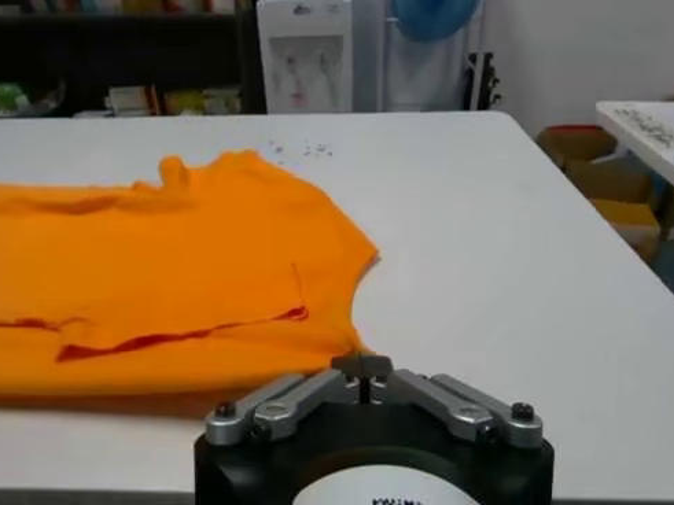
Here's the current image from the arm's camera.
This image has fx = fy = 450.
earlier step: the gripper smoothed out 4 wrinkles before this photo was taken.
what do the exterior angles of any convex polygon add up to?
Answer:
they always add up to 360 degrees, taking one at each corner.
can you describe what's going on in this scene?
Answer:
a gripper is at the near edge of a white table, with its jaws by a piece of bright orange fabric that's laid out and partly folded. behind the table there's a dark shelf with various items and a white water dispenser. some boxes sit off to the right near another white surface.
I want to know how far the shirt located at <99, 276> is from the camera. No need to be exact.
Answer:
375 mm
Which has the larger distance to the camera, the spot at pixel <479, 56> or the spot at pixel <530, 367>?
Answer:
the spot at pixel <479, 56>
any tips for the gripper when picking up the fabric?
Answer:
pinch an edge and lift slowly
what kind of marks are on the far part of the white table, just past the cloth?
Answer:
small dark specks or smudges
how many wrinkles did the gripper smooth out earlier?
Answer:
it smoothed out 4 wrinkles.
